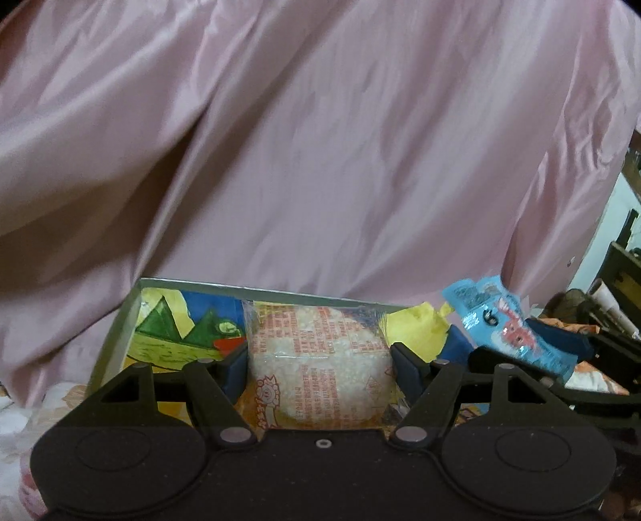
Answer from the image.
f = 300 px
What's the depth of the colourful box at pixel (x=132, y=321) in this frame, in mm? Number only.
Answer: 227
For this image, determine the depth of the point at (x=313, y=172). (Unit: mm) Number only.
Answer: 317
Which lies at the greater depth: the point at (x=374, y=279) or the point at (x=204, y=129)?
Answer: point at (x=374, y=279)
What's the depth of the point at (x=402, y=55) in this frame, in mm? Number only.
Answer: 272
